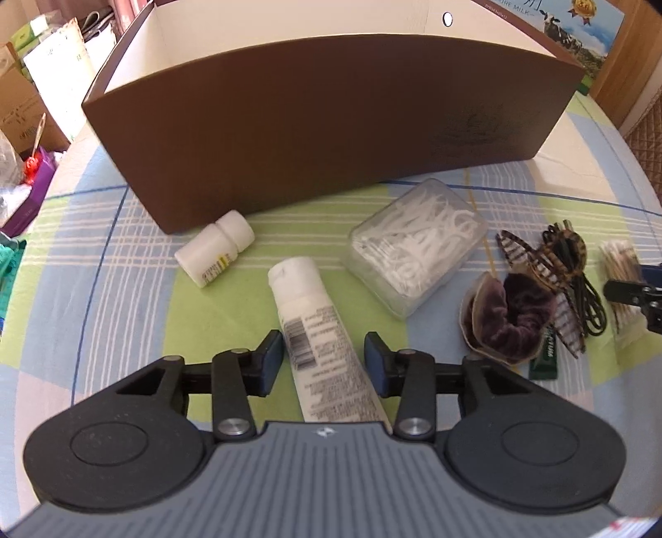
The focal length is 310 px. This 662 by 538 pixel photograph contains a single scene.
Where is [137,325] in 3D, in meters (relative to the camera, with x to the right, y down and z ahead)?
(-0.122, 0.041, 0.171)

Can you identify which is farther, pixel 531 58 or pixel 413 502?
pixel 531 58

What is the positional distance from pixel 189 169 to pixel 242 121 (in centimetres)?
4.2

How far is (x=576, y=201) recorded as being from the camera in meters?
0.228

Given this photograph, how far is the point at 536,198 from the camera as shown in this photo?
0.226 metres

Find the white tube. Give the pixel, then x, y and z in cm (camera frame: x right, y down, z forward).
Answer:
(319, 344), at (-0.3, 3.8, 14.0)

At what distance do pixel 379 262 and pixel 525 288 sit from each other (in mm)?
87

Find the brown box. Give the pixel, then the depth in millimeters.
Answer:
(331, 124), 158 millimeters

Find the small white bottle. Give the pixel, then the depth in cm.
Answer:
(215, 253), 17.3 cm

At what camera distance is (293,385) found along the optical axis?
16.0 centimetres

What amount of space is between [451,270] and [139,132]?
187mm

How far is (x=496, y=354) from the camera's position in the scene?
0.144m

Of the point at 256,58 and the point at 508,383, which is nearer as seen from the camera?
the point at 508,383

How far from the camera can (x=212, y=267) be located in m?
0.173

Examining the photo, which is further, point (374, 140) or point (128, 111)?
point (374, 140)

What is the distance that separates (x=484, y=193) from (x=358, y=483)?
0.242m

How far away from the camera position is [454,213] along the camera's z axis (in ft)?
0.605

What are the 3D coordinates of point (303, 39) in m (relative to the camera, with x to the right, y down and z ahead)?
(-0.009, -0.096, 0.107)

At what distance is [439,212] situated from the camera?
0.184 meters

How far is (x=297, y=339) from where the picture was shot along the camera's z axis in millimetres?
143

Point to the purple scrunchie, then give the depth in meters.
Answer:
[513,323], 0.148 meters
